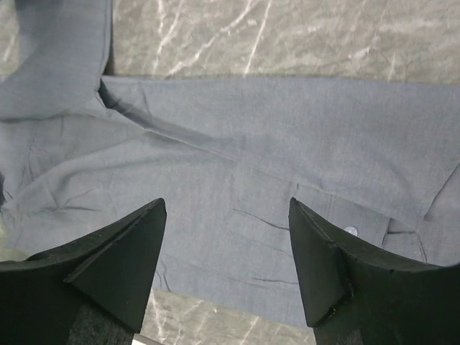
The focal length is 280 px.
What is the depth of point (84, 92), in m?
0.359
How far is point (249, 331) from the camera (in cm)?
31.3
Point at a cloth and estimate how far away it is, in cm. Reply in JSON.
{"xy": [95, 146], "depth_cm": 36.6}
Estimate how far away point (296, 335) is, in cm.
29.2
